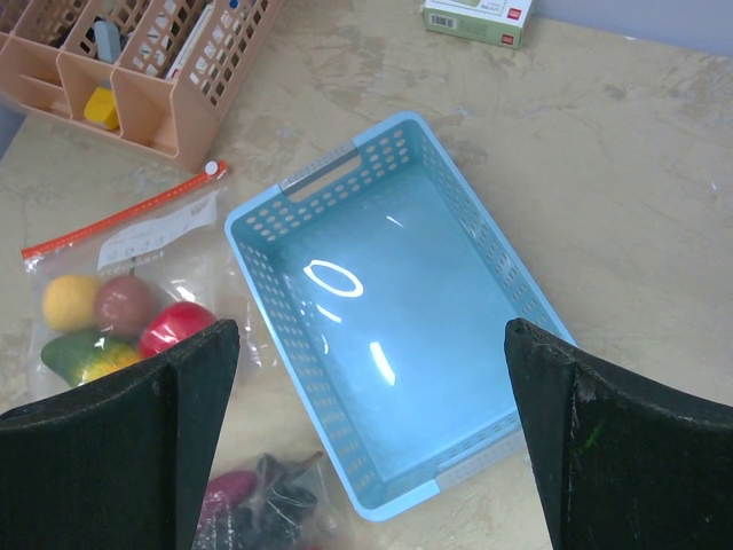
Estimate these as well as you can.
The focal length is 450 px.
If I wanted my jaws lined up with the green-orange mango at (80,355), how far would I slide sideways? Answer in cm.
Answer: left by 29.4
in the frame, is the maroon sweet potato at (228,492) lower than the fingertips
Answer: Yes.
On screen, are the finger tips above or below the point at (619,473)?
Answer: Above.
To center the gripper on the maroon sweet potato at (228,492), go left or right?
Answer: left
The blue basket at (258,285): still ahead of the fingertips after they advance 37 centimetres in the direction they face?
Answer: No.
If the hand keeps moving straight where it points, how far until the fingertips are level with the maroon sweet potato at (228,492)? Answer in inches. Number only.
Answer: 1.2
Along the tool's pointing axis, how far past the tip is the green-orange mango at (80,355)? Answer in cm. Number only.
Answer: 14.1
